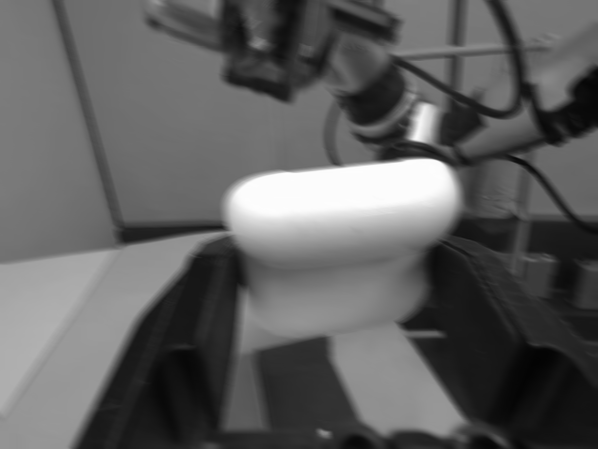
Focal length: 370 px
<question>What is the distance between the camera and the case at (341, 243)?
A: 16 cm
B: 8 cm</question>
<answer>B: 8 cm</answer>
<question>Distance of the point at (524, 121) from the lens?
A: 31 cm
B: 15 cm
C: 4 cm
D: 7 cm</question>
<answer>A: 31 cm</answer>
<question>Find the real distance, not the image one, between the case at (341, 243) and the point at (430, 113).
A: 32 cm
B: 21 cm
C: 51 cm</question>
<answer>A: 32 cm</answer>
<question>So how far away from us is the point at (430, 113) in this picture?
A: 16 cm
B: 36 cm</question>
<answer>B: 36 cm</answer>
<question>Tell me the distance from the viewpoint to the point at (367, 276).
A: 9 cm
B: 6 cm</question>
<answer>A: 9 cm</answer>
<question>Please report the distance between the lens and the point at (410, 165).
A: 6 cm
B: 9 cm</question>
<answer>B: 9 cm</answer>
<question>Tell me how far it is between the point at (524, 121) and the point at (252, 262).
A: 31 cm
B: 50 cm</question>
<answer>A: 31 cm</answer>
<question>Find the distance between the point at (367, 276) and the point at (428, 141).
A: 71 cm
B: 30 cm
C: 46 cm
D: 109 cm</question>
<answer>B: 30 cm</answer>
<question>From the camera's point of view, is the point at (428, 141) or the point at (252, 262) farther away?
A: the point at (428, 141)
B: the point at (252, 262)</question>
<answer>A: the point at (428, 141)</answer>
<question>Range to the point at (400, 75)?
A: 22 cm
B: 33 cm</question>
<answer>B: 33 cm</answer>
